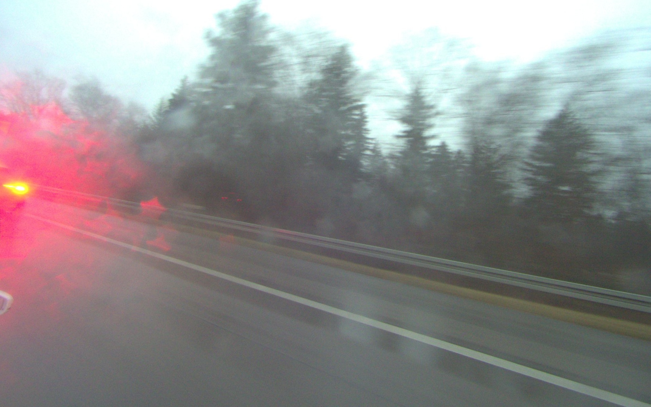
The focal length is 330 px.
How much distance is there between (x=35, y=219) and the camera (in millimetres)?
8159

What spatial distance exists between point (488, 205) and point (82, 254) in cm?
1435

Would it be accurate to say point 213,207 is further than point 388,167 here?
No

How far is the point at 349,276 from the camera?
29.0 ft

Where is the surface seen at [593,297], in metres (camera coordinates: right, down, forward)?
(5.60, 1.72, 7.02)

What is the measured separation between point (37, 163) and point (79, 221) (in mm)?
1981

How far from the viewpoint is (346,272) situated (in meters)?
9.34

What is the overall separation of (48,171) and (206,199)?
12.5 metres

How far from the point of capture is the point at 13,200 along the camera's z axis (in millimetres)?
7784

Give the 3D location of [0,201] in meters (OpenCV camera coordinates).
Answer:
(-7.40, -0.24, 7.59)

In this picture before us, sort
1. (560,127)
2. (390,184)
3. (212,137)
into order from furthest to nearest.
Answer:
(390,184) > (212,137) > (560,127)

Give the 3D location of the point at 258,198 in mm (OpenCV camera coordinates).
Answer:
(-4218, -831, 20464)

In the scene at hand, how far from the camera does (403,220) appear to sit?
5828 centimetres

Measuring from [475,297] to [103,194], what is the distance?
2918 cm

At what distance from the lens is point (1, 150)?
24.7 ft

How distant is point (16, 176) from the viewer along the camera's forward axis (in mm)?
7752

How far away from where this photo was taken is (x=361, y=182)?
116ft

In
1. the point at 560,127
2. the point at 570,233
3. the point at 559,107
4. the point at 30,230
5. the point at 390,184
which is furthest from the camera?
the point at 390,184

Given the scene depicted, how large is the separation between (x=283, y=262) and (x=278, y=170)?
12661 mm

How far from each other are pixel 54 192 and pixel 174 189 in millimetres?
18142

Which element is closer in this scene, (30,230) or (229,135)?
(30,230)

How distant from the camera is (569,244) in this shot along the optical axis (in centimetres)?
1334

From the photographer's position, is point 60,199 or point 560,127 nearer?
point 560,127
